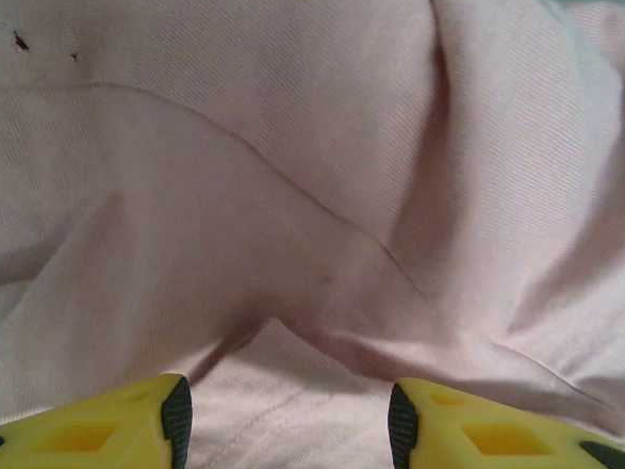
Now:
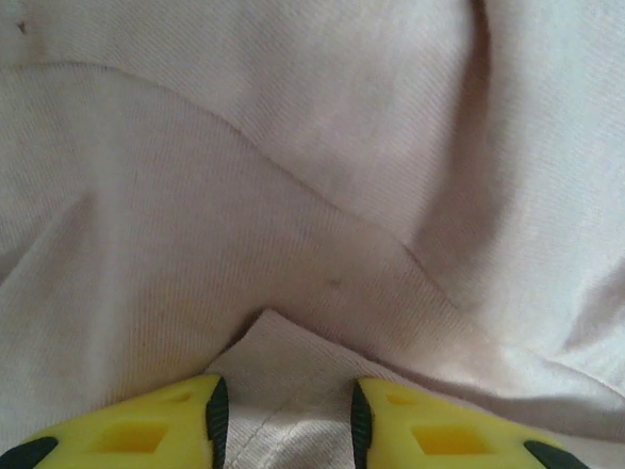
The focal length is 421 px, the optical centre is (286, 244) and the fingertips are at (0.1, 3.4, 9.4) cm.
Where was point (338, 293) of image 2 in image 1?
[329, 284]
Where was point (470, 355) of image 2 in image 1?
[433, 338]
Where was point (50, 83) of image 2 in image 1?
[91, 101]
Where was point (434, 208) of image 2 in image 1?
[406, 215]
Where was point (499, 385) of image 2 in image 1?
[457, 365]
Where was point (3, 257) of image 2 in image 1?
[39, 246]
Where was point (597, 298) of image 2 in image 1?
[534, 291]
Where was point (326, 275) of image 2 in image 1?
[320, 269]
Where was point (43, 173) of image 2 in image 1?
[80, 175]
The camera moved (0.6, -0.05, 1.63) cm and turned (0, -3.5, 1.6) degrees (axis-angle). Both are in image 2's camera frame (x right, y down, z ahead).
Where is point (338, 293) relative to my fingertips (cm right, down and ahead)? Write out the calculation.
Same point in image 1: (329, 284)
Lens distortion: small
Without the rotation = (329, 284) rotated by (0, 3.5, -1.6) degrees = (356, 283)
Parallax in x = 356 − 338 = 18 px
Pixels from centre = 356 − 286 = 70 px
Depth = (focal length × move right − pixels from centre × move ahead) ÷ parallax = (421 × 0.6 − 70 × 1.63) ÷ 18 = (252.6 − 114.1) ÷ 18 = 138.5 ÷ 18 = 7.7 cm
Right of the camera = (x − centre x) × depth ÷ focal length = (338 − 286) × 7.7 ÷ 421 = 1.0 cm
Down from the camera = (y − centre y) × depth ÷ focal length = (293 − 244) × 7.7 ÷ 421 = 0.9 cm
Offset = (right, down, depth) − fingertips = (1.0, 0.9, 7.7) − (0.1, 3.4, 9.4) = (0.9, -2.5, -1.7) cm
Between the fingers? no
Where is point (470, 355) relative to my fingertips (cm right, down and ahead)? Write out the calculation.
Same point in image 1: (433, 338)
Lens distortion: small
Without the rotation = (433, 338) rotated by (0, 3.5, -1.6) degrees = (465, 336)
Parallax in y = 336 − 355 = -19 px
Pixels from centre = 336 − 244 = 92 px
Depth = (focal length × move down − pixels from centre × move ahead) ÷ parallax = (421 × (-0.05) − 92 × 1.63) ÷ (-19) = (-21.05 − 149.96) ÷ (-19) = -171.01 ÷ (-19) = 9.0 cm
Right of the camera = (x − centre x) × depth ÷ focal length = (470 − 286) × 9.0 ÷ 421 = 3.9 cm
Down from the camera = (y − centre y) × depth ÷ focal length = (355 − 244) × 9.0 ÷ 421 = 2.4 cm
Offset = (right, down, depth) − fingertips = (3.9, 2.4, 9.0) − (0.1, 3.4, 9.4) = (3.8, -1.0, -0.4) cm
Between the fingers? maybe
